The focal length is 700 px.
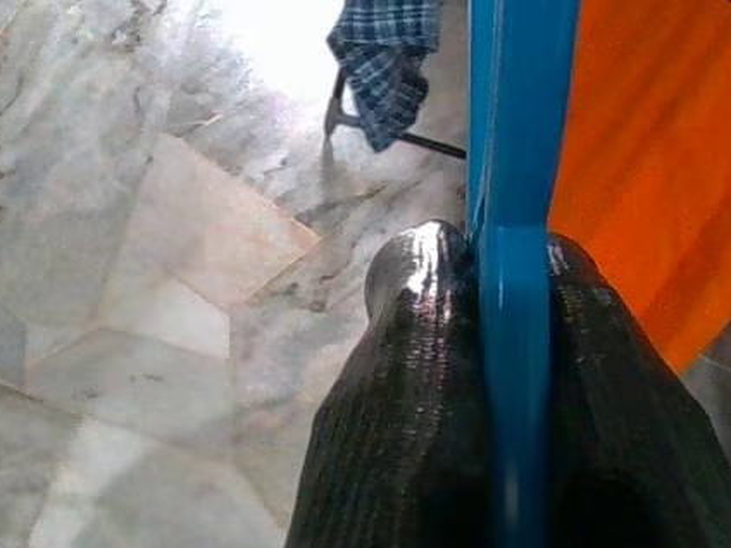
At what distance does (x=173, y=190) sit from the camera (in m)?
1.077

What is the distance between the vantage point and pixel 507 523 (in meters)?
0.064

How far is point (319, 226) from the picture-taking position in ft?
3.563

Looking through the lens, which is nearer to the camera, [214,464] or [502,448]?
[502,448]

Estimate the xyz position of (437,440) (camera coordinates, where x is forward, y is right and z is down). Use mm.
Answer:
(58, 6, 14)

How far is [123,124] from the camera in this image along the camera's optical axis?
114.7 centimetres

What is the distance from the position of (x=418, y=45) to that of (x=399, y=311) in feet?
2.075

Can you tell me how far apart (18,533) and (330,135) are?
760mm

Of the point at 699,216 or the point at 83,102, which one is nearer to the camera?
the point at 699,216

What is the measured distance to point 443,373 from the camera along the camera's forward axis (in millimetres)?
64

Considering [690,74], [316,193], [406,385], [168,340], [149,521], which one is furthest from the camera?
[316,193]

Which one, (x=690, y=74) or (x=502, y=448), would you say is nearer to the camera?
(x=502, y=448)

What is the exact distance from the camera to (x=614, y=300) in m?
0.074

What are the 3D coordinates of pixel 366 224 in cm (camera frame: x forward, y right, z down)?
(110.9, 0.3, -7.8)

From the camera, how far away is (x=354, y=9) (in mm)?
688

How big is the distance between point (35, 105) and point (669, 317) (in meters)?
0.987

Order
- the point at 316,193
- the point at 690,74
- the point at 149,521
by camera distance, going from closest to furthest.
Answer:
the point at 690,74
the point at 149,521
the point at 316,193

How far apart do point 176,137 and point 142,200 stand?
0.515 feet

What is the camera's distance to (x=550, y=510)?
63 millimetres

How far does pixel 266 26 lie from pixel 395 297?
145.3 cm

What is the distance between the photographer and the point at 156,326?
3.030 ft

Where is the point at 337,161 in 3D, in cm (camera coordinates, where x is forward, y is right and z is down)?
(119.5, -4.7, -19.3)
